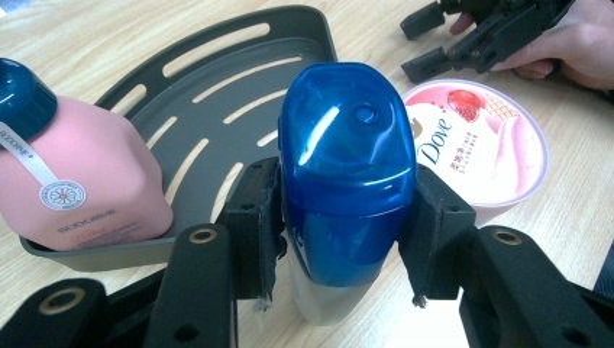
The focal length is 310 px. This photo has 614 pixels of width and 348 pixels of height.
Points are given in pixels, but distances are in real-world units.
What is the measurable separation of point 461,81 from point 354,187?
0.183 meters

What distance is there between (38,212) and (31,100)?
0.184 ft

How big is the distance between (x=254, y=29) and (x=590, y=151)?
33.4 cm

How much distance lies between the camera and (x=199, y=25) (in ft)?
1.142

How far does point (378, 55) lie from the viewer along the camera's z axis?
1.078ft

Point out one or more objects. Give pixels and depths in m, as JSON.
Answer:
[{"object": "dark corner caddy", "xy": [239, 80], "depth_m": 0.306}, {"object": "dark blue cap", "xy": [23, 99], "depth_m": 0.127}]

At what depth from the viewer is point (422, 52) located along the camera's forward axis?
33.2cm

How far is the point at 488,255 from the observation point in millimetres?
66

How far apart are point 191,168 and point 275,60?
14.3 centimetres

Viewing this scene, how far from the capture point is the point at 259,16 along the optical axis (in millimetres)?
300

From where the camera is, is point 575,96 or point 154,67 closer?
point 154,67

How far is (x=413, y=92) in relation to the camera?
211 mm

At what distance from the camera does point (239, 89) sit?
30.0cm

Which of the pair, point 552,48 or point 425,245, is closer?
point 425,245

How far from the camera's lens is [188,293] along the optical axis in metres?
0.056

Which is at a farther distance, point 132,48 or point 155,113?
point 132,48

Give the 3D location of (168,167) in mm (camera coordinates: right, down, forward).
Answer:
(-112, -5, 257)

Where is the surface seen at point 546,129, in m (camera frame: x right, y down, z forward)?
(0.221, -0.040, 0.285)
